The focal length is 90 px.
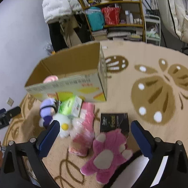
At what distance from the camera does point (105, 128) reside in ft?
0.571

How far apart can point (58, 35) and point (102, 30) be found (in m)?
0.553

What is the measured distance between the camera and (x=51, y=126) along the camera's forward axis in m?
0.086

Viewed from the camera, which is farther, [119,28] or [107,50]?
[119,28]

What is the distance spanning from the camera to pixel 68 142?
197 millimetres

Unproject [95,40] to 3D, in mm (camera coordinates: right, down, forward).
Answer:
(16, -710, 1035)

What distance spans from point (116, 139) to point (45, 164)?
21.3 cm

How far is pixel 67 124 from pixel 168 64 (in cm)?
42.1

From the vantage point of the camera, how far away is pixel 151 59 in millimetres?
297

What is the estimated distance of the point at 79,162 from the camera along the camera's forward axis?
0.528 ft

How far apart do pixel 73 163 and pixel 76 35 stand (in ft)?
4.078

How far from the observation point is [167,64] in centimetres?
25.9

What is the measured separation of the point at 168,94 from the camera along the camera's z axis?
0.195 metres

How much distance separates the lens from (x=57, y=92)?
22.0 centimetres

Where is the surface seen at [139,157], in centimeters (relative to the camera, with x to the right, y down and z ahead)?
(9.6, 13.6, 13.6)

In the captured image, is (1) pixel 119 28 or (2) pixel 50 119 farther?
(1) pixel 119 28

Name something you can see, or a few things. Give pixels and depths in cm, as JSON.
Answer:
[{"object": "pink plush bear", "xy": [108, 156], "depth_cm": 12.9}, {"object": "cardboard box", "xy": [66, 86], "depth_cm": 19.5}]
